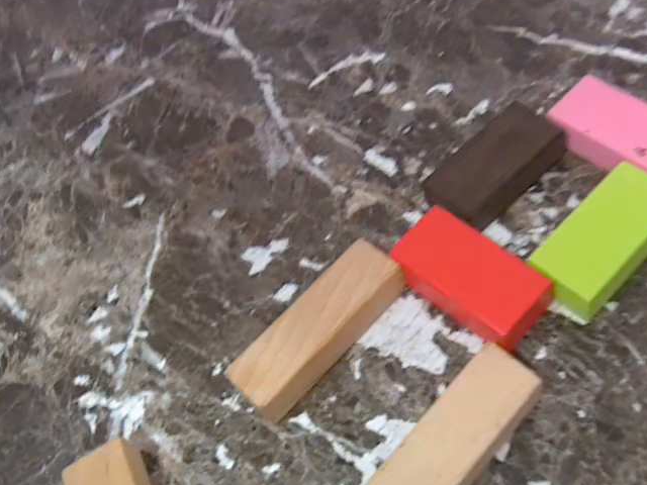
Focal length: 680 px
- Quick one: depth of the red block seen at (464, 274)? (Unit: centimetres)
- 26.3 centimeters
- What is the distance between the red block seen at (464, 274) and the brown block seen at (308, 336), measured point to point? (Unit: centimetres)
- 6.4 centimeters
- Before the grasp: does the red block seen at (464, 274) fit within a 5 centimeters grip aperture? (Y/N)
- Y
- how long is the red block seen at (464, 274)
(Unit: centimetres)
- 6.2 centimeters
